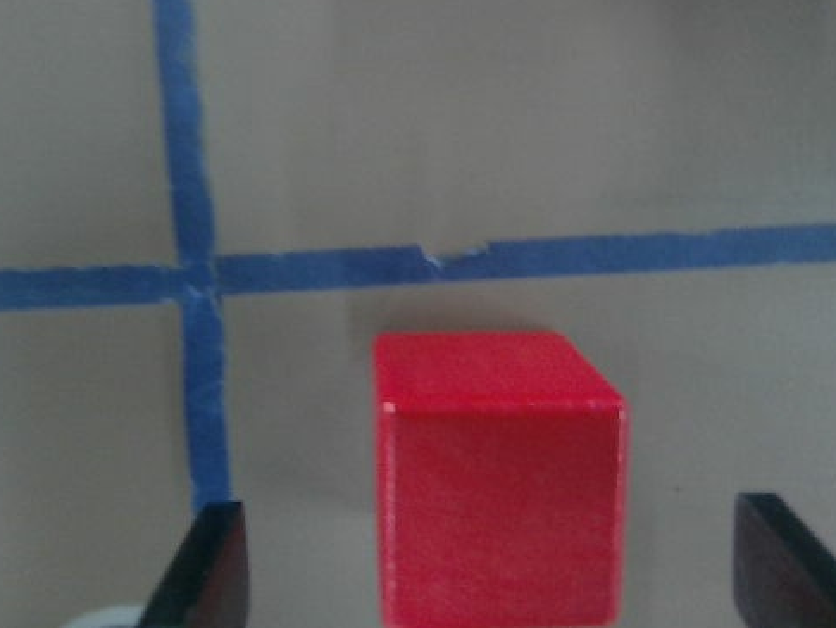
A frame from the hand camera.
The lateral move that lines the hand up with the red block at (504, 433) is 0.3 centimetres right.
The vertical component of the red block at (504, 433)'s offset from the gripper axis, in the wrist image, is 1.9 centimetres up.
